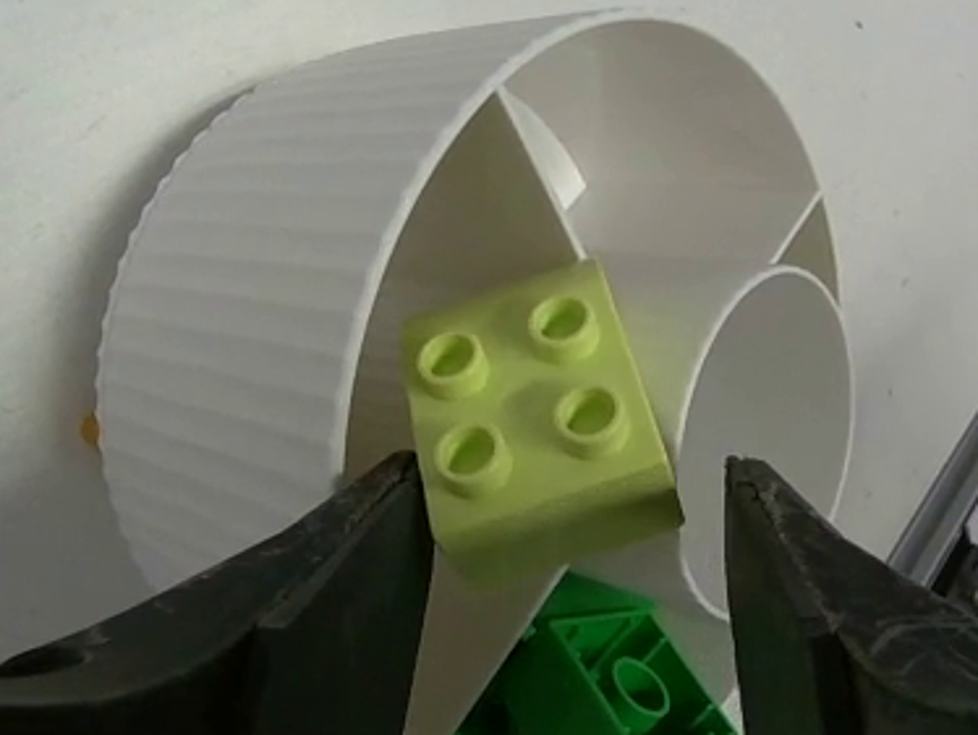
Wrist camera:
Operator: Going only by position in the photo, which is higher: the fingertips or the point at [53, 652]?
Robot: the fingertips
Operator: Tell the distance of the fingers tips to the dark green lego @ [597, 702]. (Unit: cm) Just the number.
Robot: 4.7
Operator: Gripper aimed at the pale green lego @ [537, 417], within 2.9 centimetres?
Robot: yes
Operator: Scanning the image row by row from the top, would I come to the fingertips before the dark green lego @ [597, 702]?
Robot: yes
